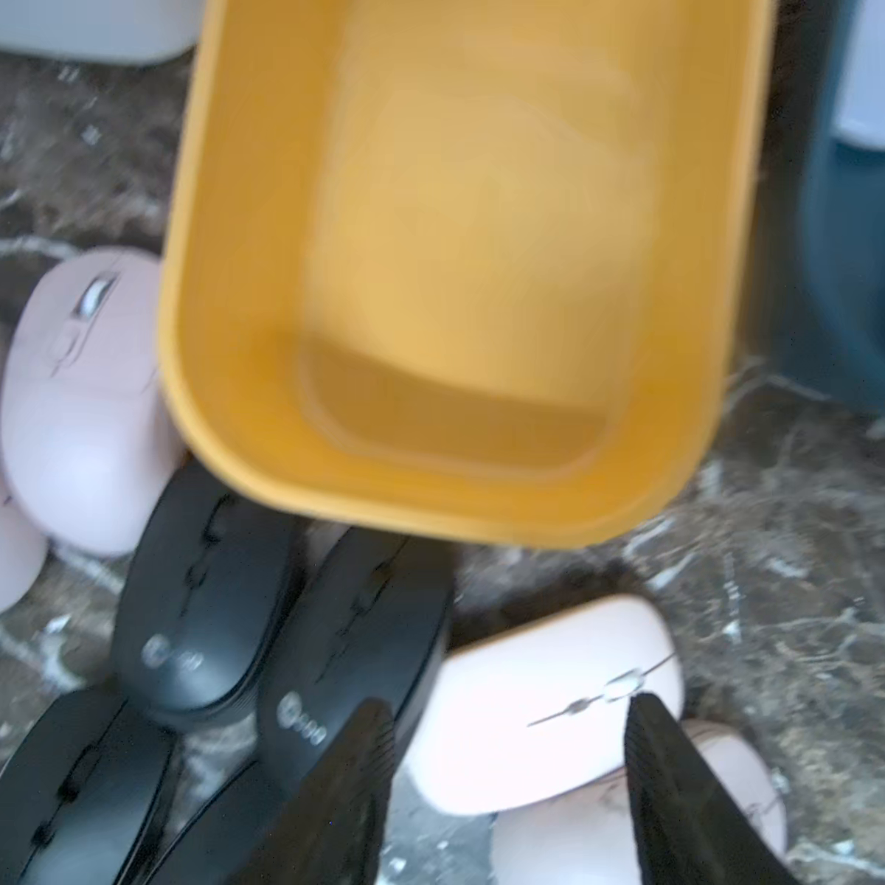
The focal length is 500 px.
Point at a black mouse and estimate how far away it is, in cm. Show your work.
Pixel: (71, 816)
Edge pixels: (2, 773), (155, 849)
Span in the image = √((155 − 2)² + (849 − 773)²) = 171 px
True span ≈ 6.0 cm
Depth = focal length × true span ÷ span in the image = 500 × 6.0 ÷ 171 = 17.5 cm
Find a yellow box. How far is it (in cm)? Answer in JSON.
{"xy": [464, 195], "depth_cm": 20.7}
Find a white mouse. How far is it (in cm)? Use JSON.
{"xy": [519, 735], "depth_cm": 17.8}
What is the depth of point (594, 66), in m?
0.206
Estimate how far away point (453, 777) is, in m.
0.184
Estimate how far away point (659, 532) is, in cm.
20.6
